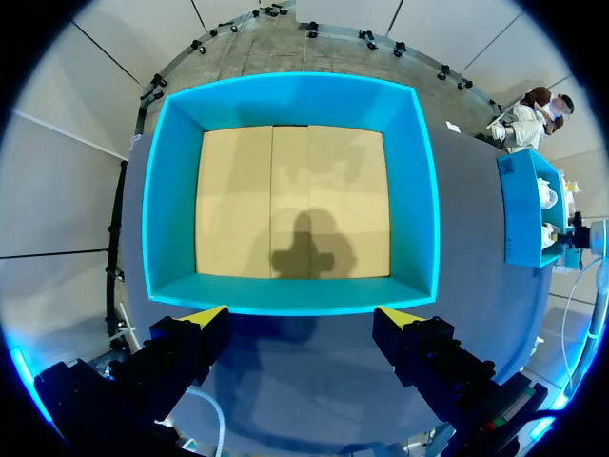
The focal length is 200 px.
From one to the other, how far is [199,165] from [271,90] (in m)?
0.199

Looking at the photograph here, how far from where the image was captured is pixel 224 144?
337 mm

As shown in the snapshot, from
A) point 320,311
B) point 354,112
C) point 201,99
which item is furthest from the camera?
point 354,112

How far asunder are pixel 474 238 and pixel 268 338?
0.503m

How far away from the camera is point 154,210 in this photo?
0.723 feet

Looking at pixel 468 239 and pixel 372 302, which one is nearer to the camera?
pixel 372 302

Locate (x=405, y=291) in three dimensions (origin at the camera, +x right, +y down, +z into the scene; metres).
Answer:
(0.139, 0.080, 0.240)

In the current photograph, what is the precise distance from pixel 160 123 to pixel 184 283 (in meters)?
0.245

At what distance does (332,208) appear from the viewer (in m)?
0.342

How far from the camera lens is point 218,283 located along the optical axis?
29.0 centimetres

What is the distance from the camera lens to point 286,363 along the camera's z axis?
1.119ft

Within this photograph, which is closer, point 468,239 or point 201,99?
point 201,99

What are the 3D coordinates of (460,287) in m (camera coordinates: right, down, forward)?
(0.359, 0.124, 0.345)

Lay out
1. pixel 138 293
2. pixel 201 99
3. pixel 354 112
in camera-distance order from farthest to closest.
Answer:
pixel 138 293, pixel 354 112, pixel 201 99

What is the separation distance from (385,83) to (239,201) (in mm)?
304

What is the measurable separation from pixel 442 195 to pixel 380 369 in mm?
397

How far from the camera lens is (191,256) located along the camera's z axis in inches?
12.80

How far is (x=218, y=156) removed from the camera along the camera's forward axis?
0.338 meters

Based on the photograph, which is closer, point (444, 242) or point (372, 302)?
point (372, 302)

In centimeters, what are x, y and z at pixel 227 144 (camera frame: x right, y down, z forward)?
(-14.3, -16.8, 33.7)

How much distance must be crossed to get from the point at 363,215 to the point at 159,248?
13.10 inches

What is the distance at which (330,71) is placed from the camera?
1.129m

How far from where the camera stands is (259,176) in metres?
0.339
